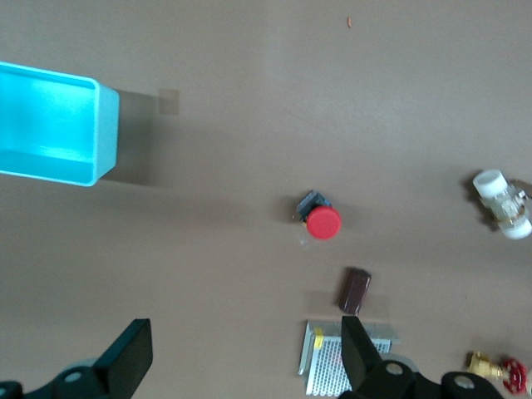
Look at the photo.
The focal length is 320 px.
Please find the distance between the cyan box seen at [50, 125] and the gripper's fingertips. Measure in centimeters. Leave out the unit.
36.4
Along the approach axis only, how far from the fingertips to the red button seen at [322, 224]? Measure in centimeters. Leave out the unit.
19.3
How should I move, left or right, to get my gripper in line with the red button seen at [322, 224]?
right
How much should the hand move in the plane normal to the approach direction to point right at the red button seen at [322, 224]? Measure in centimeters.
7.0 to the right and 2.2 up
